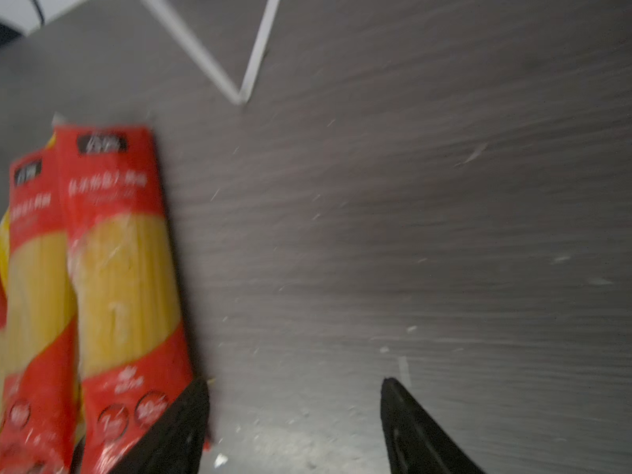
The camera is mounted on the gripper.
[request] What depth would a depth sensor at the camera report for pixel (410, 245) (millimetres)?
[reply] 181
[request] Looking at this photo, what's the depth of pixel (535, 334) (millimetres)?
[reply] 154
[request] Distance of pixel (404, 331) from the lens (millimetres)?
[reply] 173
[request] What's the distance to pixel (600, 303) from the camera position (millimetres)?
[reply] 149
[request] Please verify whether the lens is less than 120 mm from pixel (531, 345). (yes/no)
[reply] no
